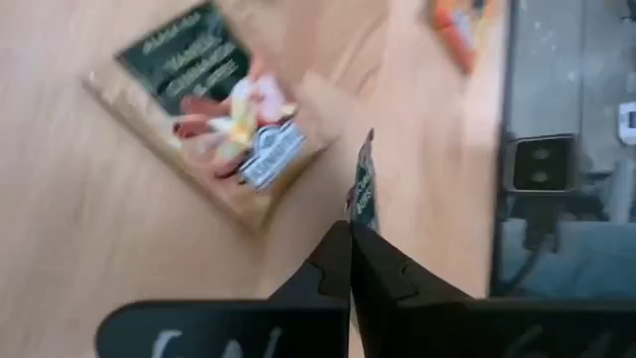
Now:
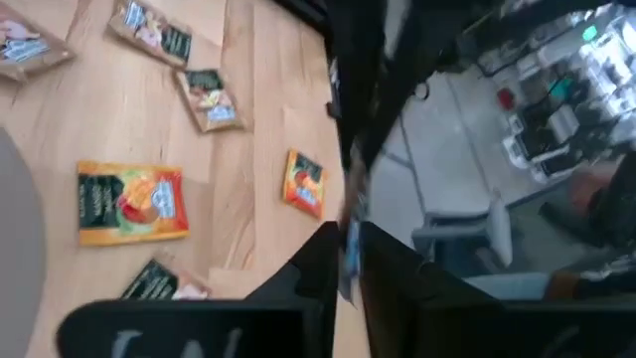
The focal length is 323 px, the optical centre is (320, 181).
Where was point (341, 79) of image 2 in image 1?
moved
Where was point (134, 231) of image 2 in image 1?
out of view
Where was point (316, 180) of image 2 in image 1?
[478, 12]
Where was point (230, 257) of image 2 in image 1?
[340, 66]
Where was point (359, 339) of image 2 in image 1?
[481, 265]
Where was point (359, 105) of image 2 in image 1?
moved
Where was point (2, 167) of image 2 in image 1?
out of view
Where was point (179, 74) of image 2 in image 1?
out of view
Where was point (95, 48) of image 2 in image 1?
out of view
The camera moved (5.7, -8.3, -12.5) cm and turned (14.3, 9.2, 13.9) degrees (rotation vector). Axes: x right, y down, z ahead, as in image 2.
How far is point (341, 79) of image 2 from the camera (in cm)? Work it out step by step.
Match in image 1: it moved, so can't triangulate
Depth ~ 10.6 cm
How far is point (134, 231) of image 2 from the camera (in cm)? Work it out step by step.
Match in image 1: out of view, so can't triangulate
Depth ~ 24.4 cm
